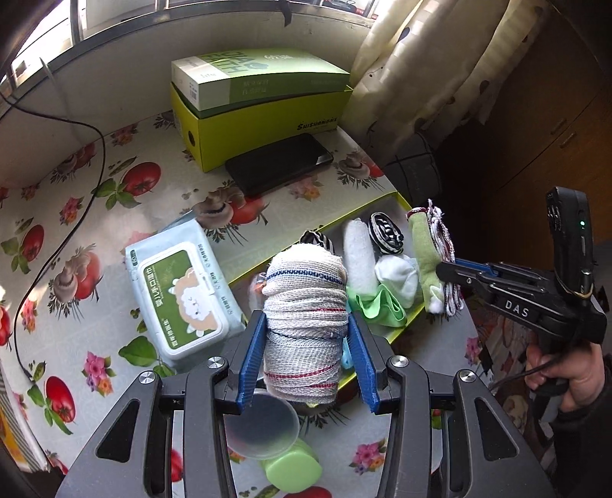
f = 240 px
Comparing the rolled grey-white cloth at <304, 318> and the yellow-green box at <260, 107>, the smaller distance from the camera belongs to the rolled grey-white cloth.
The straight-line distance between the light-green cloth at <379, 307> and the spot at pixel <225, 117> is 289 mm.
As the crow flies, the black phone at <279, 165> to the spot at pixel <474, 296> is 986 mm.
The range from the camera to the light-green cloth at <379, 307> is 246 mm.
In this image, the depth of the yellow-edged tray at <398, 197> is roughly 336 mm.
Relative to the camera, the black phone at <279, 165> sits at a depth of 331 mm.
